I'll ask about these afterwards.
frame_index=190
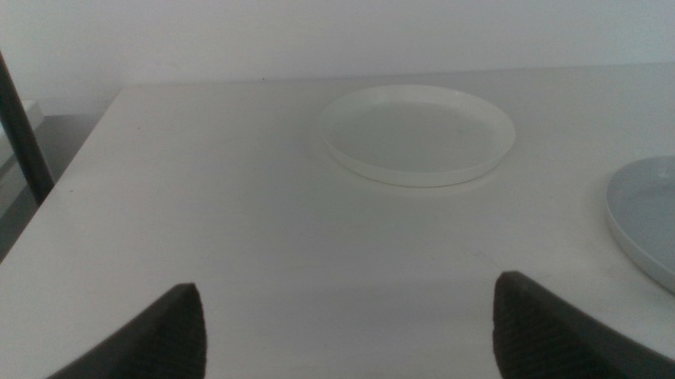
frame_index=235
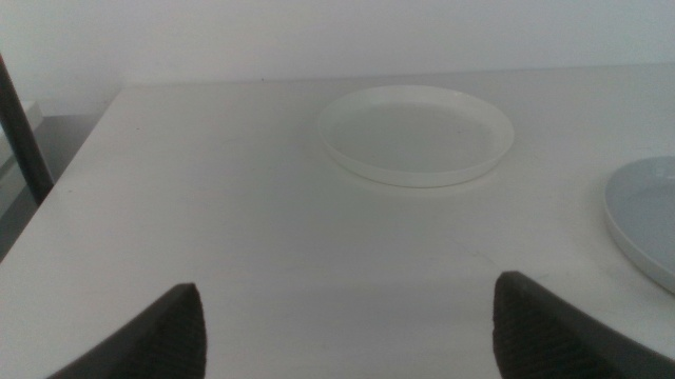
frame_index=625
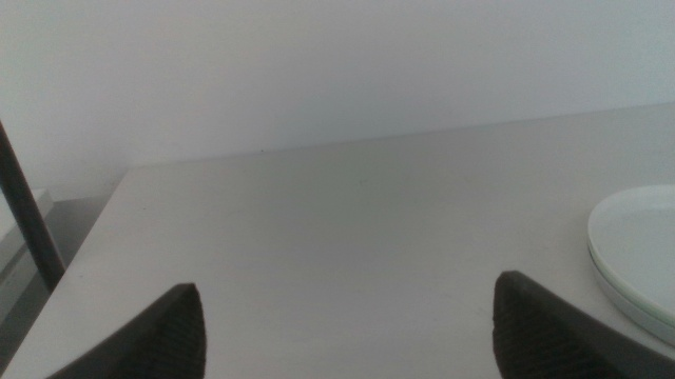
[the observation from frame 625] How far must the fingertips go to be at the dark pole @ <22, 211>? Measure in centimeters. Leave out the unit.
38.0

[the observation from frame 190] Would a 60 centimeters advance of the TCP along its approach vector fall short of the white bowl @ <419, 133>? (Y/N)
N

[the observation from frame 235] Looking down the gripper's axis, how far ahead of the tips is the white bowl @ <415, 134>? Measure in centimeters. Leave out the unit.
36.8

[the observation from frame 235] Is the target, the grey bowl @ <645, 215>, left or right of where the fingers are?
right

